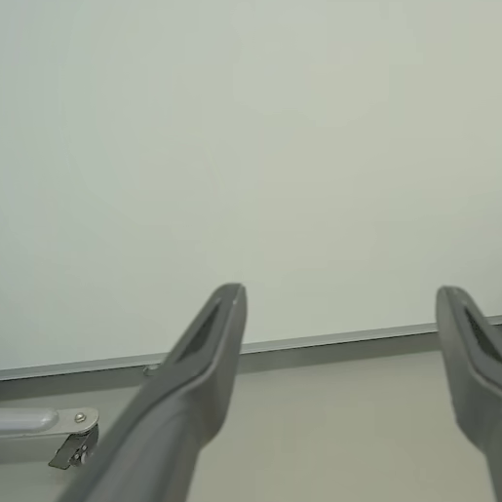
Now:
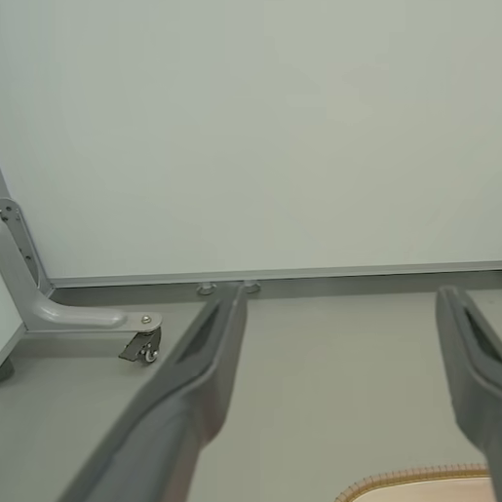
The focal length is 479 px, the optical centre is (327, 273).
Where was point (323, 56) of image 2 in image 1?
[262, 122]
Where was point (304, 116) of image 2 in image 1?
[247, 185]
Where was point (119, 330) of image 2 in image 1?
[49, 433]
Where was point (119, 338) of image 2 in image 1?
[49, 441]
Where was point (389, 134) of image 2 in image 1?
[339, 198]
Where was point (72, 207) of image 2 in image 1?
out of view
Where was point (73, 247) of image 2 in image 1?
out of view
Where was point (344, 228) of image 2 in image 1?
[299, 297]
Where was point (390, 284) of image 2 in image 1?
[353, 349]
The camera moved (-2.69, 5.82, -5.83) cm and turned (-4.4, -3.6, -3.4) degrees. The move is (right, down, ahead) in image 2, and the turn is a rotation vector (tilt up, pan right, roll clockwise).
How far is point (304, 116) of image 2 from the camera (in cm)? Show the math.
In image 1: (247, 185)
Lens distortion: small
Corrected for the turn = (247, 185) rotated by (4.4, 3.6, 3.4) degrees = (283, 143)
Parallax in y = 143 - 116 = 27 px
Pixels from centre = 143 - 273 = -130 px
Depth = (focal length * move down - pixels from centre * move ahead) / parallax = (479 * 5.82 - (-130) * (-5.83)) / 27 = (2787.78 - 757.9) / 27 = 2029.88 / 27 = 75.2 cm
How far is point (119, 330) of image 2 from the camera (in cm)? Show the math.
In image 1: (49, 433)
Lens distortion: small
Corrected for the turn = (49, 433) rotated by (4.4, 3.6, 3.4) degrees = (86, 374)
Parallax in y = 374 - 330 = 44 px
Pixels from centre = 374 - 273 = 101 px
Depth = (focal length * move down - pixels from centre * move ahead) / parallax = (479 * 5.82 - 101 * (-5.83)) / 44 = (2787.78 - (-588.83)) / 44 = 3376.61 / 44 = 76.7 cm
